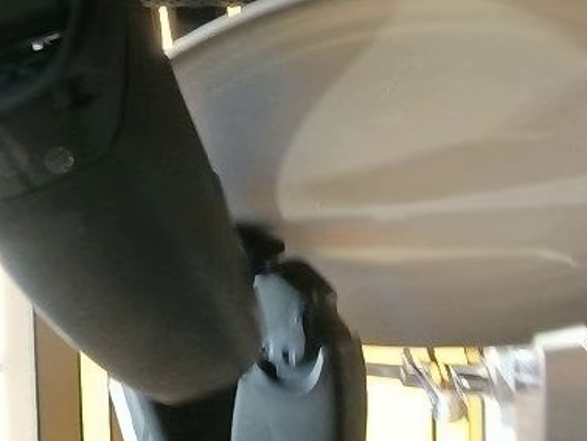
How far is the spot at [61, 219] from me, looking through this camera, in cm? Around 4.8cm
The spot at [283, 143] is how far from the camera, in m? Around 0.097m
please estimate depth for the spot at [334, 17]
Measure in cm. Around 7.5cm
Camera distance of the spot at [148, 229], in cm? Around 5.3cm
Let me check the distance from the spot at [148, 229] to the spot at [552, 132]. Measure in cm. Around 8.1cm
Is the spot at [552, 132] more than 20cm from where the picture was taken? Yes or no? No
